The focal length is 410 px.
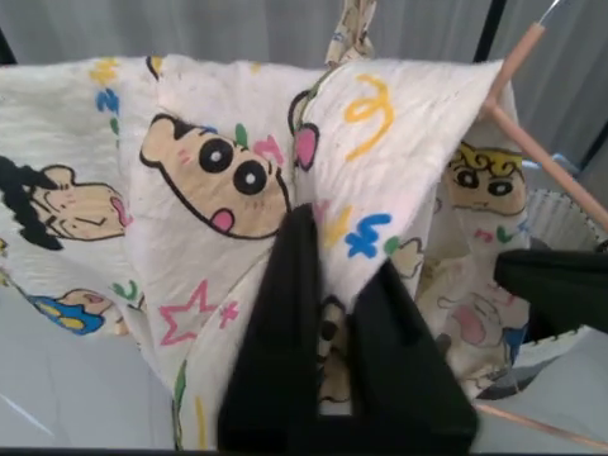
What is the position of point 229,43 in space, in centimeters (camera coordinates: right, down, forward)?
(-21.1, -52.6, 116.3)

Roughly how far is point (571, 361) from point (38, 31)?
1.755 meters

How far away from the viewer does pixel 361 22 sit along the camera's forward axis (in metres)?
0.585

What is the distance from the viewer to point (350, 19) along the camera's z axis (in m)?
0.590

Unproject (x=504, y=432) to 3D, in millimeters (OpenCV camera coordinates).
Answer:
(551, 563, 1136)

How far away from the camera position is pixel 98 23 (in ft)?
3.349

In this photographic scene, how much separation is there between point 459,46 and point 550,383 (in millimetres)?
1080

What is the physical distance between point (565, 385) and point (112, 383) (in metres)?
1.354

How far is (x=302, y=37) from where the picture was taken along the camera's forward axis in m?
1.198

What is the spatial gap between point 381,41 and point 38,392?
4.852 ft

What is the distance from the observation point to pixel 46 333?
4.338ft

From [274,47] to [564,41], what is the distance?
92.5 cm

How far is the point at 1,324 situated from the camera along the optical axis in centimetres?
134.3

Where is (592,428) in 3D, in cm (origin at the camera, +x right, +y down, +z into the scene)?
(79.3, 55.3, 114.6)

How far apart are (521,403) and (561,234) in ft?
1.618

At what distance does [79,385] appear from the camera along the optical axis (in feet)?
3.968

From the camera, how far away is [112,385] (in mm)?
1213

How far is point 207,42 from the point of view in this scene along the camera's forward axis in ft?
3.745
